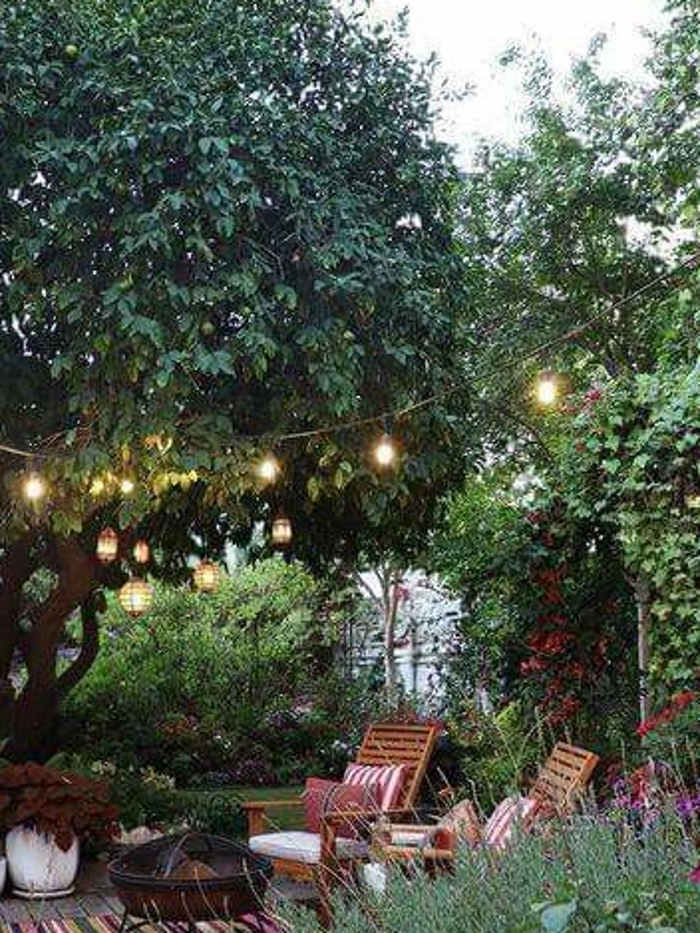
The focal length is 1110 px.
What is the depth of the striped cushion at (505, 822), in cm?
499.6
